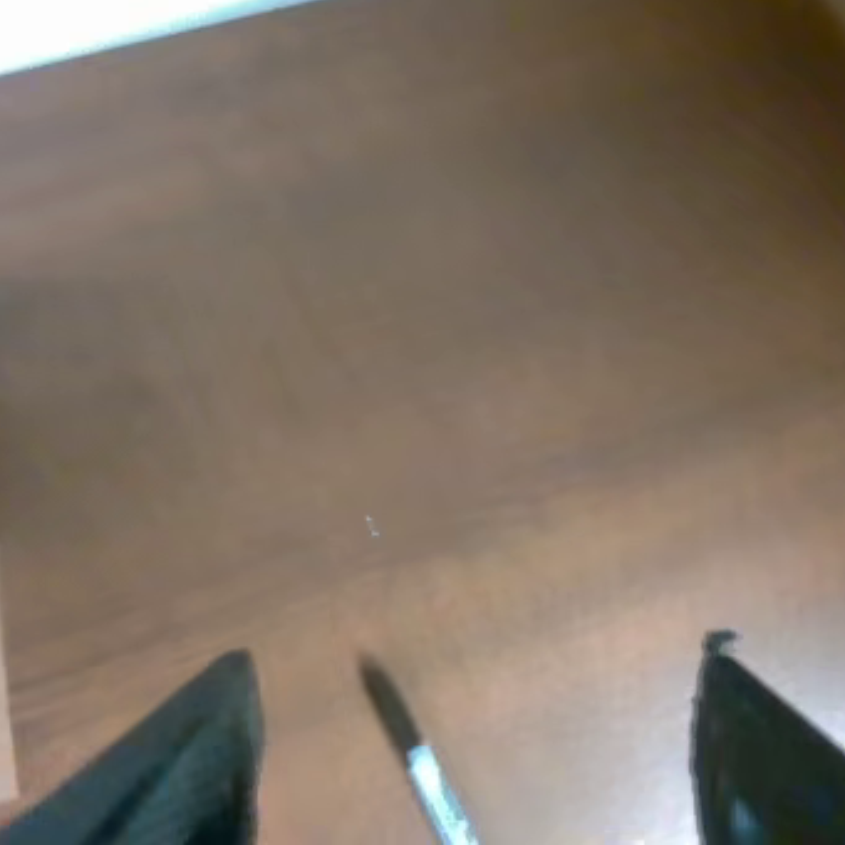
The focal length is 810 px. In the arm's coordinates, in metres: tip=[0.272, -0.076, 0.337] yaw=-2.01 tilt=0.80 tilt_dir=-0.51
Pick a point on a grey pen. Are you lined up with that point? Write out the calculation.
Grey pen: at (412, 747)
Spot straight below the gripper: (427, 706)
Gap right in the image ≈ -0.007 m
Gap up in the image ≈ -0.020 m
Image right, in the arm's axes = (cos(yaw), sin(yaw)) = (cos(-2.01), sin(-2.01)) = (-0.425, -0.905)
Image up, in the arm's axes = (-sin(yaw), cos(yaw)) = (0.905, -0.425)
Move = gap right * image right + gap up * image up = -0.007 * (-0.425, -0.905) + (-0.020) * (0.905, -0.425) = (-0.015, 0.015) m
Target = tip + move = (0.272, -0.076) + (-0.015, 0.015) = (0.257, -0.061) m
Distance to move = sqrt((-0.015)^2 + 0.015^2) = 0.021 m
Lined up (within 0.02 m)? 0.021 >= 0.02, so no
